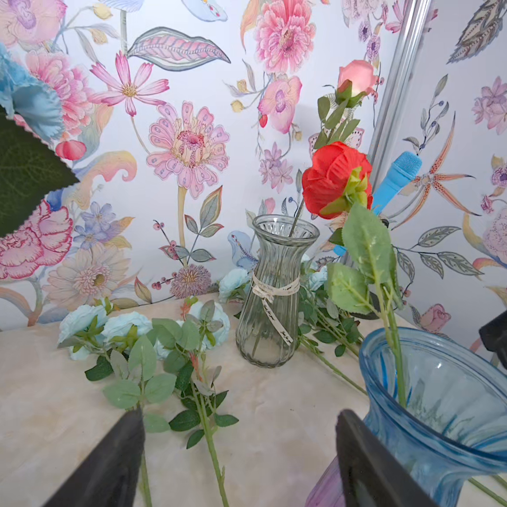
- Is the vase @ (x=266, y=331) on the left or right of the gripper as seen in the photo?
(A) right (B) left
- (A) right
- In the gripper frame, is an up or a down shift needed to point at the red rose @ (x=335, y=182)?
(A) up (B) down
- (A) up
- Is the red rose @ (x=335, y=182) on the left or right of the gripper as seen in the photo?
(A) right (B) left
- (A) right
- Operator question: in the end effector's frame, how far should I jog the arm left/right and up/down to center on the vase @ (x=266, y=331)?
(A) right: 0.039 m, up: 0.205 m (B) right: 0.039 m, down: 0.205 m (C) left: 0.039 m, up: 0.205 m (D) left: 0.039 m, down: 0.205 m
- (B) right: 0.039 m, down: 0.205 m
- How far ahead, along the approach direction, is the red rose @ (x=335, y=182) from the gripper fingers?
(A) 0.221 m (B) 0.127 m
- (A) 0.221 m
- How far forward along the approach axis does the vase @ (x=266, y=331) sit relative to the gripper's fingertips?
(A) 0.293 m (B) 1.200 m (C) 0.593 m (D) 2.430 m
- (A) 0.293 m
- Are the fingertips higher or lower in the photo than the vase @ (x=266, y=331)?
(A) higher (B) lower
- (B) lower
